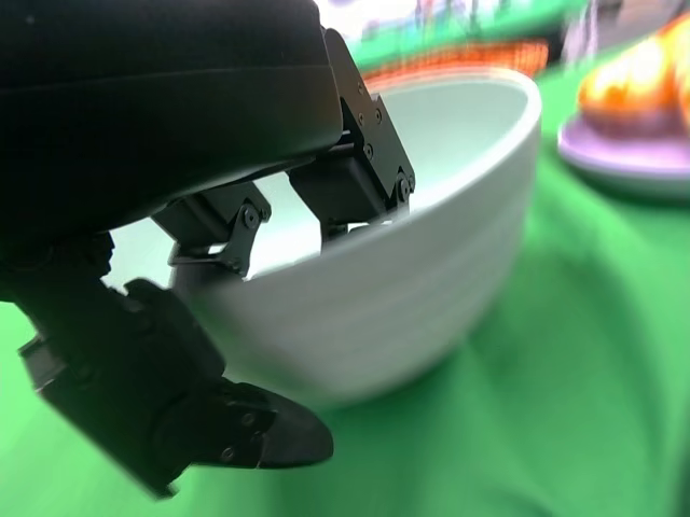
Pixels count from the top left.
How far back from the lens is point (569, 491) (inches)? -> 5.0 inches.
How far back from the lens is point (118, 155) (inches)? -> 2.0 inches.
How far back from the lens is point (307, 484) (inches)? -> 6.1 inches.
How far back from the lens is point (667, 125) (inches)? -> 10.9 inches.
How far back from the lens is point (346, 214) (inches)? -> 4.6 inches.
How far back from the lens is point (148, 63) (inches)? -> 2.1 inches.
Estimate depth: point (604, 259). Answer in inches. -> 8.0 inches.
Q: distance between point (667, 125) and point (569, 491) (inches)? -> 10.3 inches.
